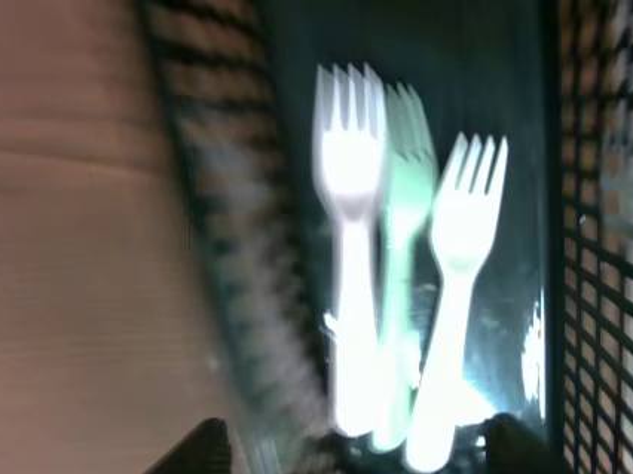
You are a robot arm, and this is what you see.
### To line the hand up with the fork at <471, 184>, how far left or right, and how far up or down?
3.8 centimetres right, 1.9 centimetres up

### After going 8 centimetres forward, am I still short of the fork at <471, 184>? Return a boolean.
true

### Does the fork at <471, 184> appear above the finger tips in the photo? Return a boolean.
true

